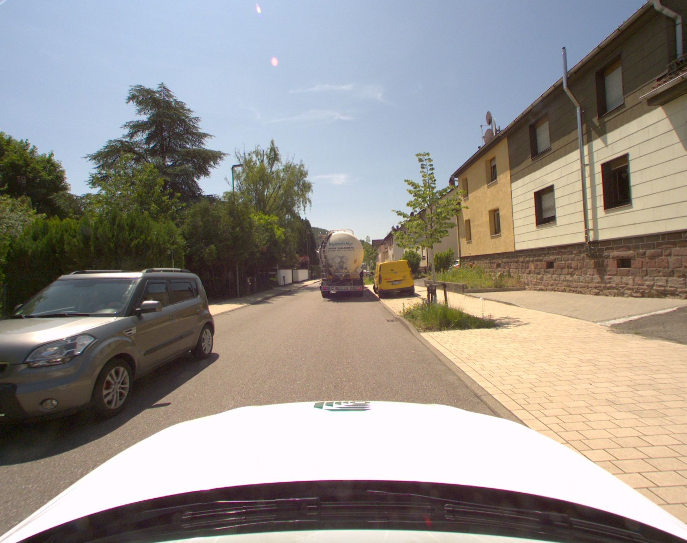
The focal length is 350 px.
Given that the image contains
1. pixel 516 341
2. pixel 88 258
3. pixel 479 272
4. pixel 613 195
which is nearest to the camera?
pixel 516 341

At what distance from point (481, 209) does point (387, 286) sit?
300 inches

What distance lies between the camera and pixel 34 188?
29.2 meters

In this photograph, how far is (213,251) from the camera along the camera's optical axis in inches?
722

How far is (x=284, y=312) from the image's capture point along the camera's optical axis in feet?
44.6

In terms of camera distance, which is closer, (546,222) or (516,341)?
(516,341)

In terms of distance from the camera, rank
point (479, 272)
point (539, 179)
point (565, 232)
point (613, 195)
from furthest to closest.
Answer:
point (479, 272)
point (539, 179)
point (565, 232)
point (613, 195)

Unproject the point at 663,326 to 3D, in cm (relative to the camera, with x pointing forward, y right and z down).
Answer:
(677, 613, 105)

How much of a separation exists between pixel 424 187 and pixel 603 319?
5.37m

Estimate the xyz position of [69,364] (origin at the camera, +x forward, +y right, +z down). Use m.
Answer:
(3.57, -2.87, 0.96)

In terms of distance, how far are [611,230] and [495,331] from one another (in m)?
6.20

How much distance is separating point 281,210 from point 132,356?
32.2 metres

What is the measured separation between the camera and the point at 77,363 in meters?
3.61

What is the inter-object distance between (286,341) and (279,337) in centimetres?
57

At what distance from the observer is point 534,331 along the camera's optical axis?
734 centimetres

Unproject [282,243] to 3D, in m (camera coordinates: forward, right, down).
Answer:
(28.82, -5.11, -2.34)

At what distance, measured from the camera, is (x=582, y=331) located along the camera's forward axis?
280 inches

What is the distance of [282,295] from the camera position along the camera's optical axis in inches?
962

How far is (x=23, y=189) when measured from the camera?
28.3 meters

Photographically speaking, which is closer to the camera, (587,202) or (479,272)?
(587,202)

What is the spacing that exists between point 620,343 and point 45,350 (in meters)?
8.23

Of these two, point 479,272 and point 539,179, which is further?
point 479,272

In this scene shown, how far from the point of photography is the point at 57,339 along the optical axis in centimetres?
366
